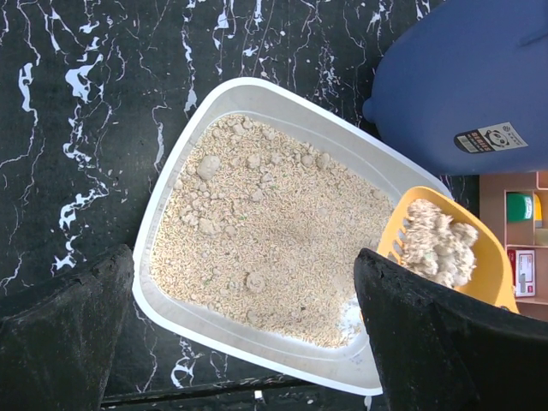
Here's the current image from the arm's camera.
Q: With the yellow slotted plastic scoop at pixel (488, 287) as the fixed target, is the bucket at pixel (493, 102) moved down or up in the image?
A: down
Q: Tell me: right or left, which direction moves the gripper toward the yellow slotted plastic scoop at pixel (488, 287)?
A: right
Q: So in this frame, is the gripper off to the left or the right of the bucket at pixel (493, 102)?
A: left
